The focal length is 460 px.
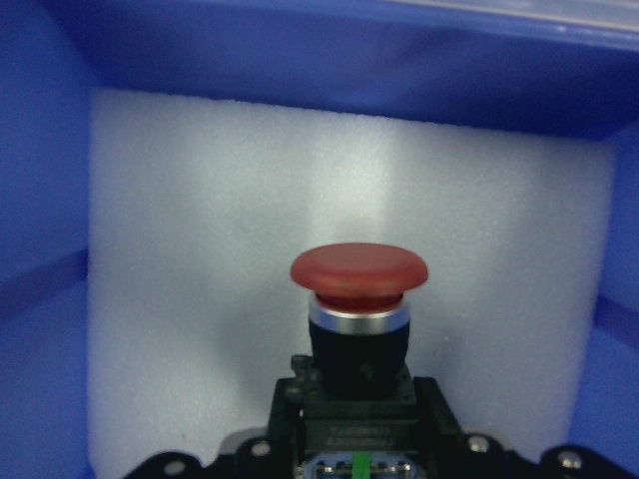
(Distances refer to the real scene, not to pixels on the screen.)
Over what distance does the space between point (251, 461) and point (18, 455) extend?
0.220ft

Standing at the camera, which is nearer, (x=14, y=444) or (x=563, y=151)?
(x=14, y=444)

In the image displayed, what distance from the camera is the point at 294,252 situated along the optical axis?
158 millimetres

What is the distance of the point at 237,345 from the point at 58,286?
6.0cm

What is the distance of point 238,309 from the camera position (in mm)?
161

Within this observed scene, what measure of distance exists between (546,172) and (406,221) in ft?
0.161

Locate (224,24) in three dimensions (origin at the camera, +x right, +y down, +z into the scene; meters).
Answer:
(-0.025, -0.054, 0.117)

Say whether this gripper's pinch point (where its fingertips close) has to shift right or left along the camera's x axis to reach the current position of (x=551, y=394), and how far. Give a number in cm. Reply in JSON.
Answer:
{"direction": "right", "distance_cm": 7.1}

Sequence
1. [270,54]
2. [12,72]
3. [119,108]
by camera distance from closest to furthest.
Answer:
[12,72]
[270,54]
[119,108]

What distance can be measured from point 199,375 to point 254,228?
0.186 feet

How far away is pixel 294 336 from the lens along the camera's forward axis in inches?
6.43

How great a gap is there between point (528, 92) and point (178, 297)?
129 mm

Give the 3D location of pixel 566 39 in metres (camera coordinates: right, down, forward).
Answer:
(0.060, -0.049, 0.114)

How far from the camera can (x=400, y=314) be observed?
0.440 feet

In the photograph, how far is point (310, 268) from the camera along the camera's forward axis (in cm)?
13.7

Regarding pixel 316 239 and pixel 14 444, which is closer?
pixel 14 444

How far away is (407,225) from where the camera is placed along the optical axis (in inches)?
6.20

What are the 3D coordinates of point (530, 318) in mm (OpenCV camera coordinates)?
(73, 28, 162)

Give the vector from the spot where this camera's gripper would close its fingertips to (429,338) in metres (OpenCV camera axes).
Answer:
(0.026, -0.023, 0.003)

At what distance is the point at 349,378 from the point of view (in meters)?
0.135

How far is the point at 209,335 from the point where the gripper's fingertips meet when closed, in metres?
0.056

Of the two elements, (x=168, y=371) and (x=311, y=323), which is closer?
(x=311, y=323)

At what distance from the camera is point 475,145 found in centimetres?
15.4

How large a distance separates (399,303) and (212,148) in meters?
0.078

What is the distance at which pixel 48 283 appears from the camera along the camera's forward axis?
13.3 cm

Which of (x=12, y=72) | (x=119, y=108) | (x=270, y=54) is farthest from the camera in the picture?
(x=119, y=108)
